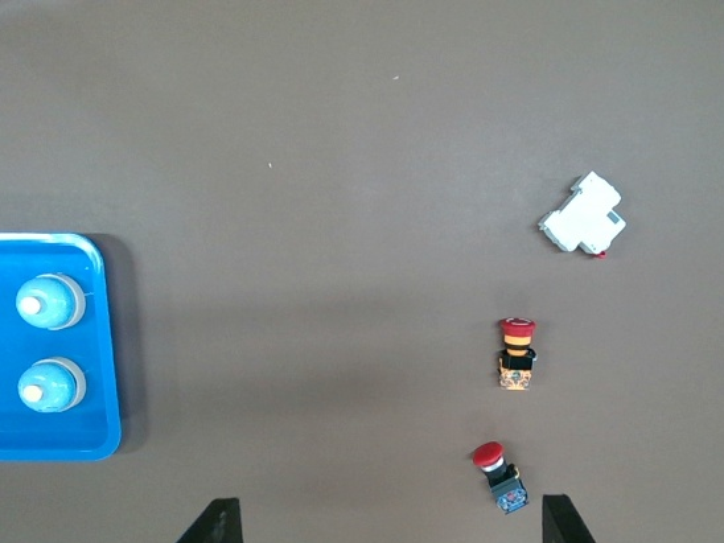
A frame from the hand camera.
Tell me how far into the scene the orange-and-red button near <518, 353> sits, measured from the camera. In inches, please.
About 22.3 inches
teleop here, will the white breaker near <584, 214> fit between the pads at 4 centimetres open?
No
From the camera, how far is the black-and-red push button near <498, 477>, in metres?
About 0.594 metres
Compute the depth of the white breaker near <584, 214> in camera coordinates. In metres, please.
About 0.535 metres
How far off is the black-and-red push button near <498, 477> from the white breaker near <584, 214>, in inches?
About 12.2 inches
